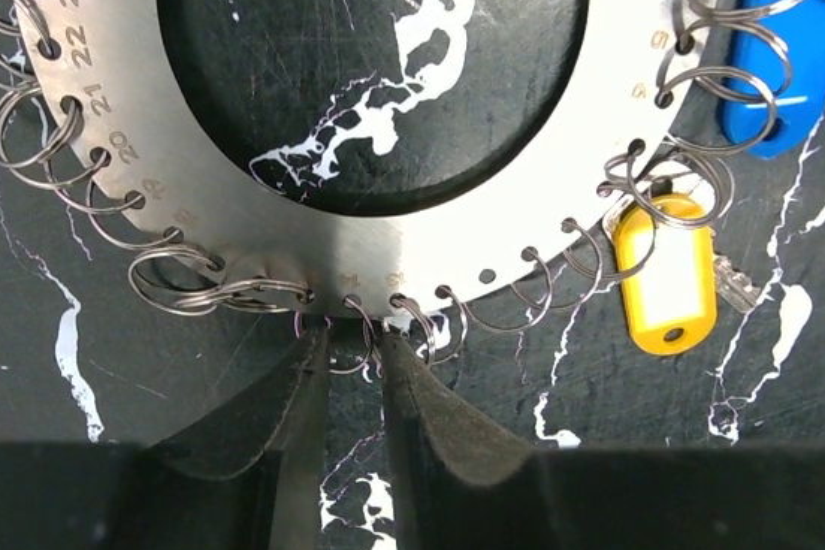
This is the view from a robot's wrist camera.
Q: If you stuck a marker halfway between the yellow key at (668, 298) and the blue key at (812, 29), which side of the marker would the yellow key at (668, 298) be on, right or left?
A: left
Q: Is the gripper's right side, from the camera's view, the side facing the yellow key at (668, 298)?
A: yes
